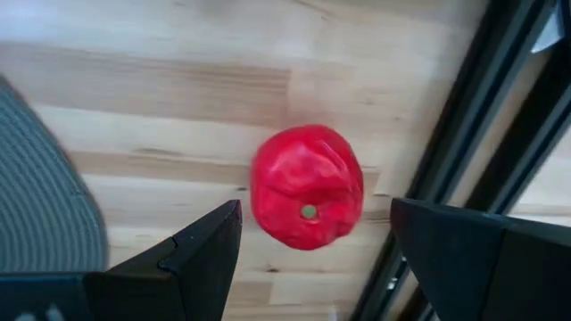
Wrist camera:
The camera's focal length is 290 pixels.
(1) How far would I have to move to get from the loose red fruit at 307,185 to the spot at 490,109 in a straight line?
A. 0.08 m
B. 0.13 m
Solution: B. 0.13 m
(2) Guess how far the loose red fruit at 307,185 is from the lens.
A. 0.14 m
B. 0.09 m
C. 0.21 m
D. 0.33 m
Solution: A. 0.14 m
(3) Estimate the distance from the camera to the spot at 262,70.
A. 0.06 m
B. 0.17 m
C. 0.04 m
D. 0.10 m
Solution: B. 0.17 m
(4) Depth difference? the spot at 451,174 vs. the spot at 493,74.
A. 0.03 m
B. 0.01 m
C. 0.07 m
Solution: A. 0.03 m
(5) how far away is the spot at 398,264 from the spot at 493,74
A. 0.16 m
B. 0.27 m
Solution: A. 0.16 m
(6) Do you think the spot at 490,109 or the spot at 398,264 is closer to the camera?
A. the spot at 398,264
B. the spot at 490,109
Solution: B. the spot at 490,109
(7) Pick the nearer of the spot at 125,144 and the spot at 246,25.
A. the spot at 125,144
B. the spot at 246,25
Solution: B. the spot at 246,25
